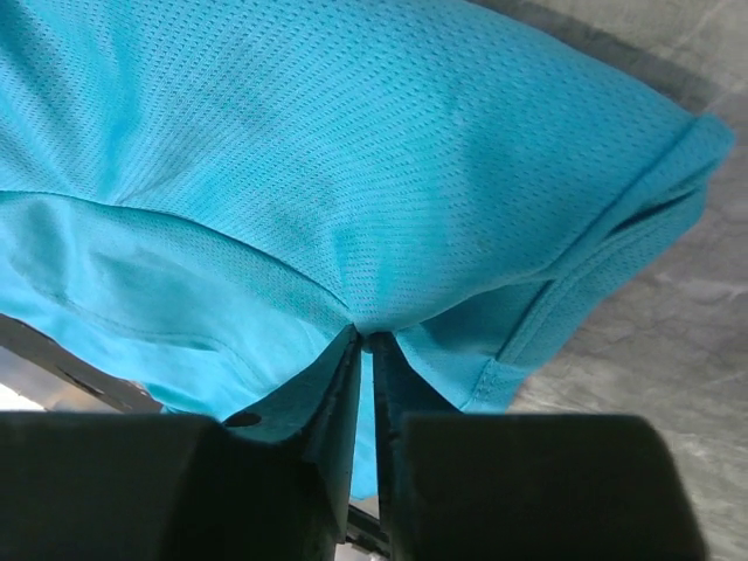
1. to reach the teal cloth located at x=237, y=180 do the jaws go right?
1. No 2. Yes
1.
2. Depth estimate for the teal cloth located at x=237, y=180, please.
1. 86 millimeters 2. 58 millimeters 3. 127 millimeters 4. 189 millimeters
3.
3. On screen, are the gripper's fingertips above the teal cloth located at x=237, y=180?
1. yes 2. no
2.
